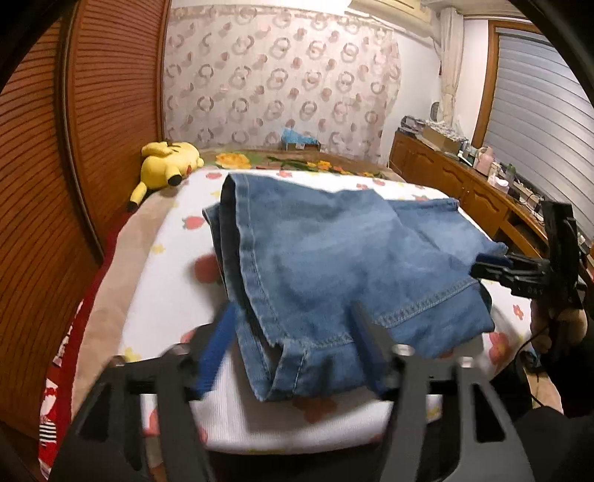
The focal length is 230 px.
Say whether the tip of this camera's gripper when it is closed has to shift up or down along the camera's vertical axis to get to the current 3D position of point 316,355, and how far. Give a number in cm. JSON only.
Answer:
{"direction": "down", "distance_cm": 3.3}

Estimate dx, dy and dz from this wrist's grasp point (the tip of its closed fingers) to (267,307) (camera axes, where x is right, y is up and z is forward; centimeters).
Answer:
(-1.9, -1.0, 4.7)

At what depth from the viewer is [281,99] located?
189.1cm

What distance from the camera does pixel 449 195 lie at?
1.565m

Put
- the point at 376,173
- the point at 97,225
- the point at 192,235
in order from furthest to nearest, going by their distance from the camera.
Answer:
the point at 376,173 > the point at 97,225 > the point at 192,235

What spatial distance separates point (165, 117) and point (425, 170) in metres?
2.587

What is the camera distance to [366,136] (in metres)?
2.206

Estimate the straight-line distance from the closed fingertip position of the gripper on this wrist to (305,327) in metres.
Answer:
0.049

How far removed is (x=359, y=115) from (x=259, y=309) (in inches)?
98.27

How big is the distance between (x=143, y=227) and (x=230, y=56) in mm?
1938

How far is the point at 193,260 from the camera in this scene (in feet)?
0.849

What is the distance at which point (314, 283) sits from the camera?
19.6 cm

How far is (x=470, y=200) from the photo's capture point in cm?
134.5

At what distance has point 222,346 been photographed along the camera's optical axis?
92 mm

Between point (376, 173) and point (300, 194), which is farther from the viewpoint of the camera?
point (376, 173)

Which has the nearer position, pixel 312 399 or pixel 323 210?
pixel 312 399

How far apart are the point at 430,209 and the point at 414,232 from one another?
153 millimetres

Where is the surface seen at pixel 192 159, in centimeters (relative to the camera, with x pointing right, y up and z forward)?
(-49.9, 46.0, 102.8)

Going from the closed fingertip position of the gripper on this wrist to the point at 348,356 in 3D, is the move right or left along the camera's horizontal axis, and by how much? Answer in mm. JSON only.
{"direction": "right", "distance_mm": 38}

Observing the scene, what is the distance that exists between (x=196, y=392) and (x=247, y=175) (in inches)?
7.46

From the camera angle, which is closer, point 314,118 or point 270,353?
point 270,353

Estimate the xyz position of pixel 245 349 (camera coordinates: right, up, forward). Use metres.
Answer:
(-0.035, -0.074, 0.159)

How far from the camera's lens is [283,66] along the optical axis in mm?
1667

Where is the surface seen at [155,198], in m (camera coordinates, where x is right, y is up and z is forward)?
(-0.550, 0.209, 0.801)

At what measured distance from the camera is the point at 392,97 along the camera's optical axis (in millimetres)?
1927

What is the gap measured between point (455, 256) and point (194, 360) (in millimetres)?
417

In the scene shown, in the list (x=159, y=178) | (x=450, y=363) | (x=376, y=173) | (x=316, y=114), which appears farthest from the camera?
(x=316, y=114)
